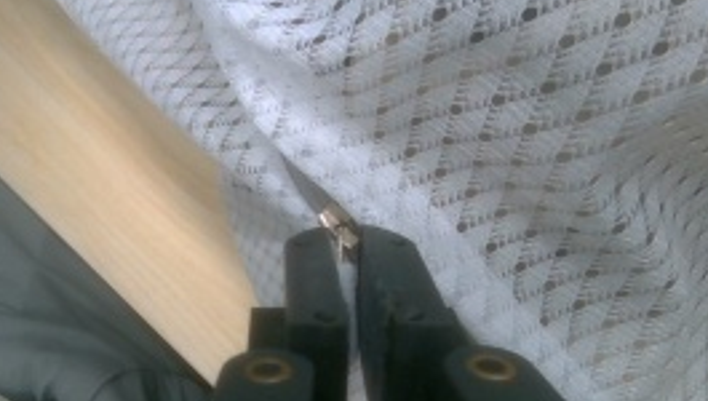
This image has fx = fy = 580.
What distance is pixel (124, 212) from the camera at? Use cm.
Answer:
23.0 cm.
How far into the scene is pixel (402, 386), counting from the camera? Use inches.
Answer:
3.0 in.
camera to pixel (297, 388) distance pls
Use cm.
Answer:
6.6 cm.
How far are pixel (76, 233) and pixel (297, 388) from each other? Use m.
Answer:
0.199 m.
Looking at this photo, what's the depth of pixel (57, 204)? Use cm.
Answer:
23.5 cm.
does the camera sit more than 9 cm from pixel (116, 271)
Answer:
Yes.
